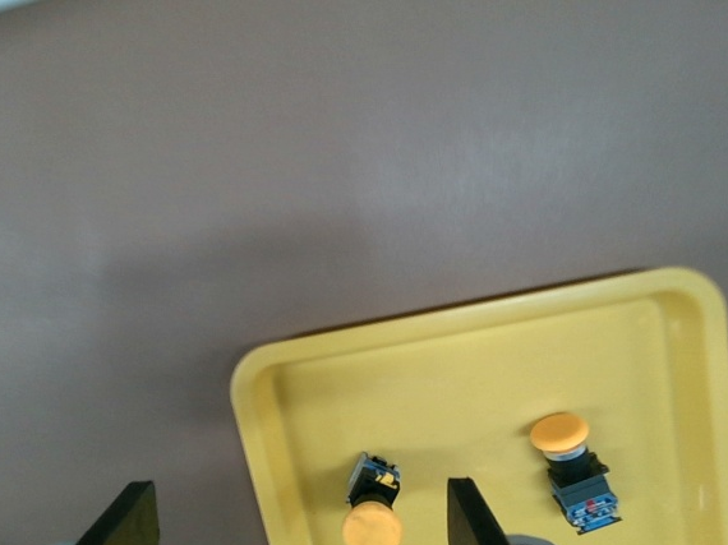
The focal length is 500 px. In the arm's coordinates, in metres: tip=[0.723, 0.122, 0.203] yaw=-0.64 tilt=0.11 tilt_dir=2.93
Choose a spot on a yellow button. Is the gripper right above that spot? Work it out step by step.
Yellow button: at (373, 529)
Going straight down, the gripper lands at: (343, 352)
Offset right in the image: about 0.022 m
Offset up in the image: about -0.102 m
Image right, in the arm's axes = (cos(yaw), sin(yaw)) = (cos(-0.64), sin(-0.64)) = (0.802, -0.597)
Image up, in the arm's axes = (-sin(yaw), cos(yaw)) = (0.597, 0.802)
Move = offset right * image right + offset up * image up = 0.022 * (0.802, -0.597) + (-0.102) * (0.597, 0.802) = (-0.043, -0.095) m
Target = tip + move = (0.723, 0.122) + (-0.043, -0.095) = (0.680, 0.027) m
Length of the move = sqrt((-0.043)^2 + (-0.095)^2) = 0.104 m
Lined up (within 0.02 m)? 0.104 >= 0.02, so no
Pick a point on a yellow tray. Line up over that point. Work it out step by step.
Yellow tray: at (438, 392)
Going straight down, the gripper lands at: (343, 352)
Offset right in the image: about 0.069 m
Offset up in the image: about -0.037 m
Image right, in the arm's axes = (cos(yaw), sin(yaw)) = (cos(-0.64), sin(-0.64)) = (0.802, -0.597)
Image up, in the arm's axes = (-sin(yaw), cos(yaw)) = (0.597, 0.802)
Move = offset right * image right + offset up * image up = 0.069 * (0.802, -0.597) + (-0.037) * (0.597, 0.802) = (0.033, -0.071) m
Target = tip + move = (0.723, 0.122) + (0.033, -0.071) = (0.756, 0.051) m
Length of the move = sqrt(0.033^2 + (-0.071)^2) = 0.078 m
Lined up to begin with (within 0.02 m)? 0.078 >= 0.02, so no
